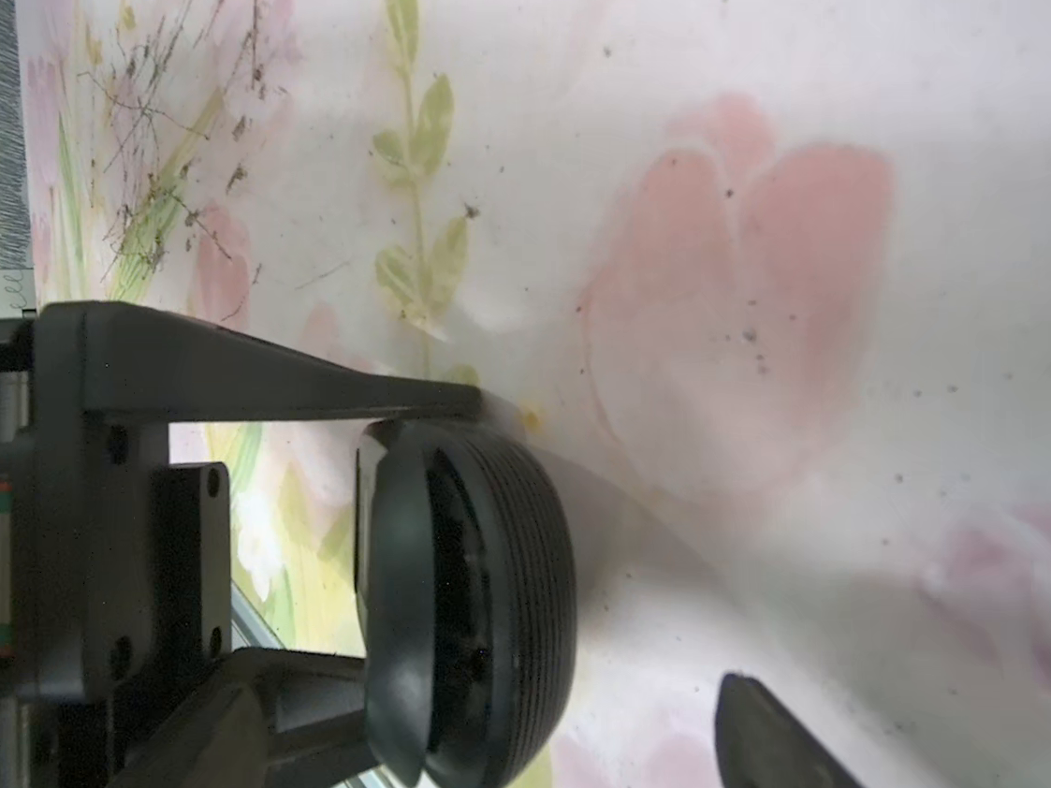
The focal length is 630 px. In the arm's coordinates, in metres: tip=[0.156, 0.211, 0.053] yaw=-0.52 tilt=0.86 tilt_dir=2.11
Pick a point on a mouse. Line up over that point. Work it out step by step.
Mouse: at (498, 591)
Going straight down, the gripper lands at: (558, 675)
Error right in the image: about -0.004 m
Error up in the image: about 0.016 m
Image right, in the arm's axes = (cos(yaw), sin(yaw)) = (cos(-0.52), sin(-0.52)) = (0.868, -0.497)
Image up, in the arm's axes = (-sin(yaw), cos(yaw)) = (0.497, 0.868)
Move = error right * image right + error up * image up = -0.004 * (0.868, -0.497) + 0.016 * (0.497, 0.868) = (0.004, 0.016) m
New position = tip + move = (0.156, 0.211) + (0.004, 0.016) = (0.160, 0.227) m
Length of the move = sqrt(0.004^2 + 0.016^2) = 0.016 m
Lined up before moving (within 0.02 m)? 0.016 < 0.02, so yes
